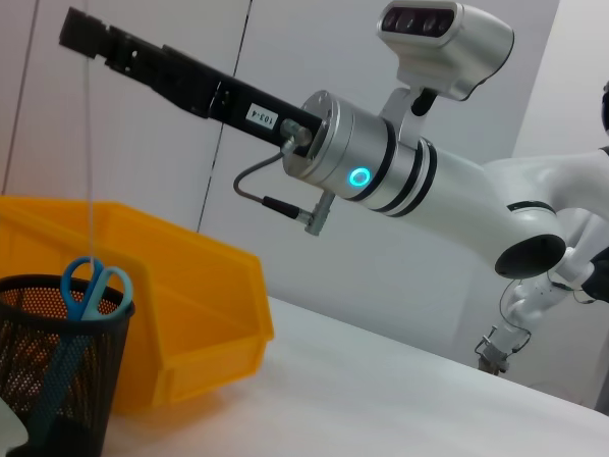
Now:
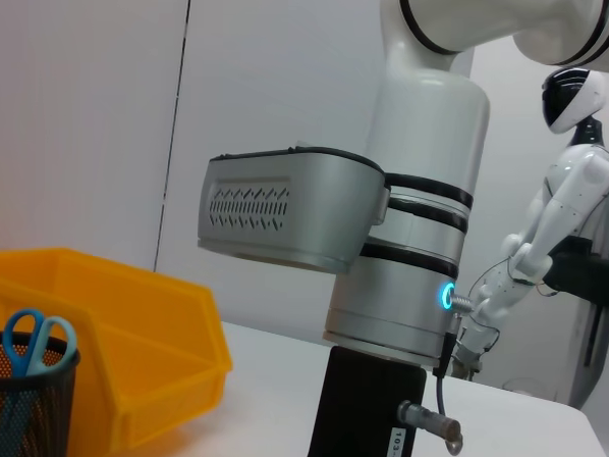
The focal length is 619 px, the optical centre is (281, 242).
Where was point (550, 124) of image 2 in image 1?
[607, 128]
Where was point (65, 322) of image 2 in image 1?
[123, 274]
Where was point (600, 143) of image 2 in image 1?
out of view
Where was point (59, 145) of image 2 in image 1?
[120, 101]
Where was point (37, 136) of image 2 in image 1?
[100, 89]
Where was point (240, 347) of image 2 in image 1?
[277, 320]
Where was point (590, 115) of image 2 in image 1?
out of view
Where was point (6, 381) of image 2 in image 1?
[66, 322]
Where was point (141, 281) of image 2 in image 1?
[190, 242]
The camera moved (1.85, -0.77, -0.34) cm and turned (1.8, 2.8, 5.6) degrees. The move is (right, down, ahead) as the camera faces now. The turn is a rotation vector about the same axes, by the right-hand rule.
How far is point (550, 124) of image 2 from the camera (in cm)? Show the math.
Match in image 1: (607, 128)
Lens distortion: small
Without the rotation = (607, 128) rotated by (-1.8, -2.8, -5.6) degrees = (556, 122)
Disparity in x = 556 - 550 = 6 px, too small to triangulate
Depth ≈ 204.8 cm
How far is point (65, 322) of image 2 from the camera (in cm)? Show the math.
Match in image 1: (123, 274)
Lens distortion: small
Without the rotation = (123, 274) rotated by (-1.8, -2.8, -5.6) degrees = (95, 311)
Disparity in x = 95 - 65 = 30 px
Pixels from centre = 95 - 281 = -186 px
Depth = (focal length · move right - pixels from centre · move ahead) / disparity = (619 · 1.85 - (-186) · (-0.34)) / 30 = (1145.15 - 63.24) / 30 = 1081.91 / 30 = 36.1 cm
